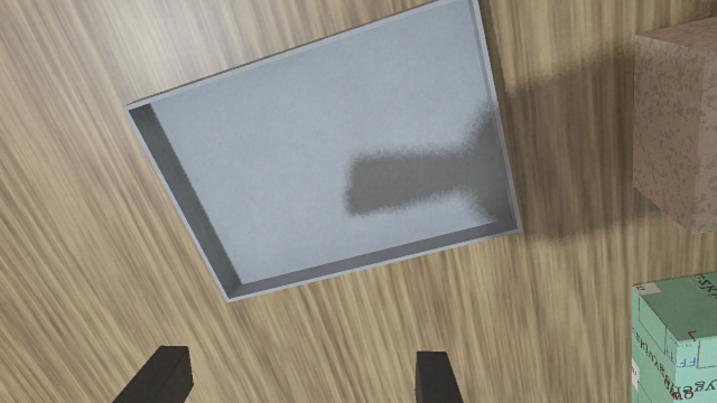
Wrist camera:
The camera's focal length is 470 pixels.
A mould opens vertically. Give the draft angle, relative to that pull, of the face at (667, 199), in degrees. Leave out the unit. 0
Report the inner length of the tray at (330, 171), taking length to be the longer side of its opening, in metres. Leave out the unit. 0.15
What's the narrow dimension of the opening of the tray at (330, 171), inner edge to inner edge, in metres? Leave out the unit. 0.11
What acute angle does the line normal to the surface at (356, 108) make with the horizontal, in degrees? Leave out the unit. 90
